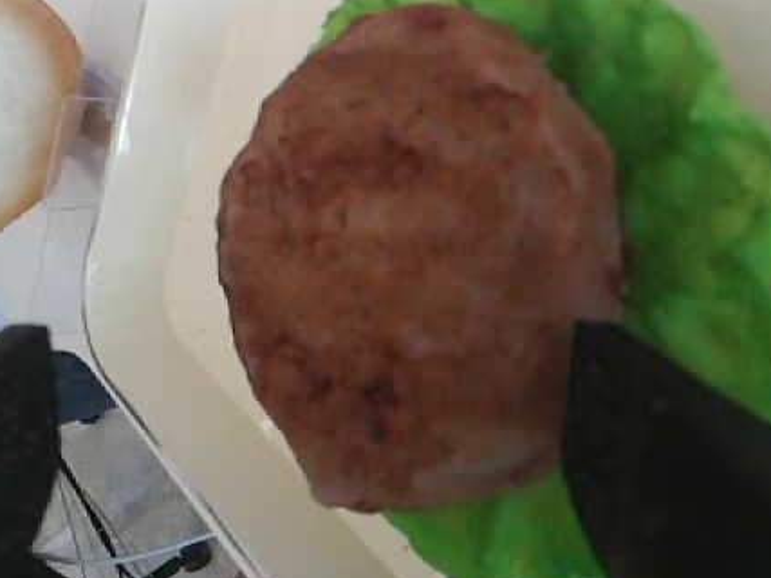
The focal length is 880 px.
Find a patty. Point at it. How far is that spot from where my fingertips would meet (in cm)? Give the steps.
Where the fingertips would meet: pixel (308, 378), depth ≈ 12.2 cm
Patty: pixel (421, 223), depth ≈ 13.4 cm
Ahead = object depth - fingertip depth = 13.4 - 12.2 = 1.2 cm
Right of the fingertips ≈ 1.7 cm
Down from the fingertips ≈ -2.1 cm
Total distance = sqrt(ahead^2 + right^2 + down^2) = sqrt(1.2^2 + 1.7^2 + (-2.1)^2) = 3.0 cm
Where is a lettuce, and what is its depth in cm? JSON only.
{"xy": [701, 165], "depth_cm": 13.7}
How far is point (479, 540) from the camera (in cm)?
16.5
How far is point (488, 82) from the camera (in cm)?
13.5
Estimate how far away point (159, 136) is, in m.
0.267
